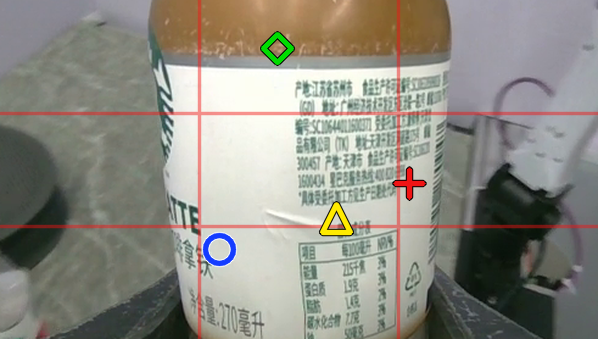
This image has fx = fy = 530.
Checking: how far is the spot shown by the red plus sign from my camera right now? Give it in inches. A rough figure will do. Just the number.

3

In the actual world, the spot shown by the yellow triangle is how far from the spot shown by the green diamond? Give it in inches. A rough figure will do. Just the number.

1

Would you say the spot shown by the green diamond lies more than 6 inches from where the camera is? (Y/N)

N

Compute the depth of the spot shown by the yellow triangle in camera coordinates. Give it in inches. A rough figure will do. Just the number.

3

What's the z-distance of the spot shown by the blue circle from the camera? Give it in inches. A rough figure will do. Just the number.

3

